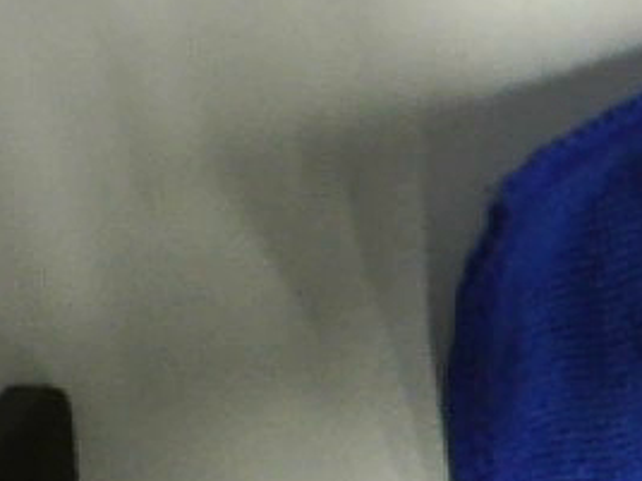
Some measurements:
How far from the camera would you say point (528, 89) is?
12.5 centimeters
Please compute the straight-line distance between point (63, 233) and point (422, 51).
4.1 centimeters
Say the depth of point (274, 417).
13.3 centimeters
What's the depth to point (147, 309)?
12.5 centimeters
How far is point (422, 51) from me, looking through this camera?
12.1 centimeters
